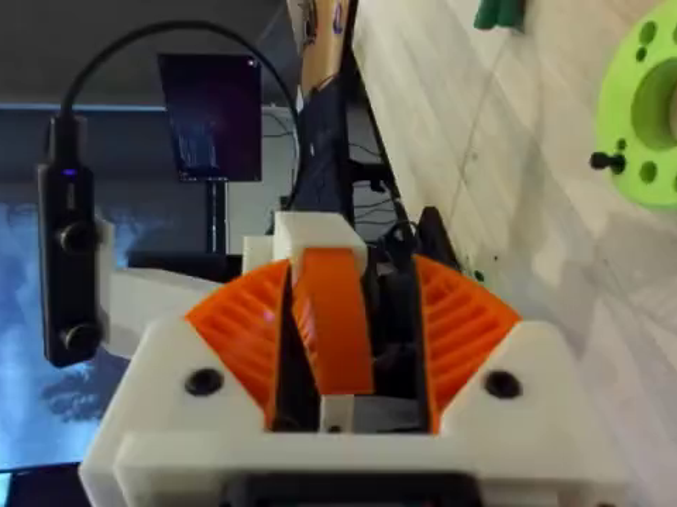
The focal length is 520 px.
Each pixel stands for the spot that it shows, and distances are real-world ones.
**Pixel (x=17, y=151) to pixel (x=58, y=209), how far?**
290.8cm

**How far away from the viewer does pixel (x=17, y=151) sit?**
272.1cm

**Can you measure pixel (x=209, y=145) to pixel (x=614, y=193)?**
200.5cm

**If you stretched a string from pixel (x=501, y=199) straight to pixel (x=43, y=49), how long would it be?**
309.4cm

